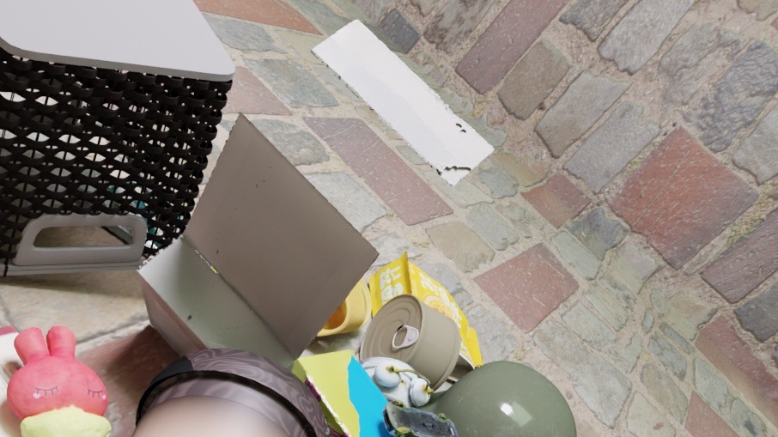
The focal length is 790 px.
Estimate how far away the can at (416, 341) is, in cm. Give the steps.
Edge pixels: (370, 322), (458, 357)
Real size ≈ 13.1 cm
Apparent size = sqrt((458 - 370)^2 + (357 - 322)^2) = 95 px
Distance from the camera = focal length * real size / apparent size = 790 * 13.1 / 95 = 108.9 cm
